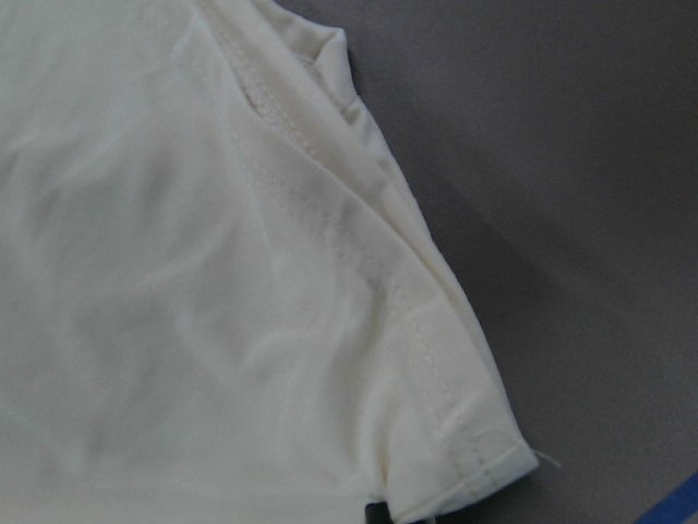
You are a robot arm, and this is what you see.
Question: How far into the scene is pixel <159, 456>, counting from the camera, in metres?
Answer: About 0.172 m.

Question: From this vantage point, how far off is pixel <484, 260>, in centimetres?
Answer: Around 16.3 cm.

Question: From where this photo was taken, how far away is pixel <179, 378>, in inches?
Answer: 6.7 in.

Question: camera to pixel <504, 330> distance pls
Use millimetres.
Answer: 164 mm, roughly.

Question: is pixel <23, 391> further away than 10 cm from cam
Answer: yes

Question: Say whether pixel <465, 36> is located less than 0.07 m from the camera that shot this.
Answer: no

